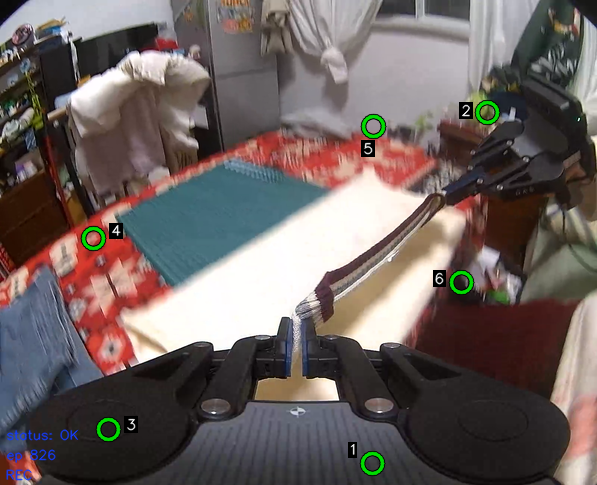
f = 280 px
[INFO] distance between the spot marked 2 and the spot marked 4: 1258 mm.
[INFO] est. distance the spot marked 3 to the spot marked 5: 1766 mm.
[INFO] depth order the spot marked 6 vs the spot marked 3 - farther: The spot marked 6.
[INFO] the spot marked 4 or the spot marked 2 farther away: The spot marked 2.
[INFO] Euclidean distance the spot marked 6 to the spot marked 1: 741 mm.
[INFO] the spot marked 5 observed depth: 1506 mm.
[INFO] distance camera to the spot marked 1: 41 mm.
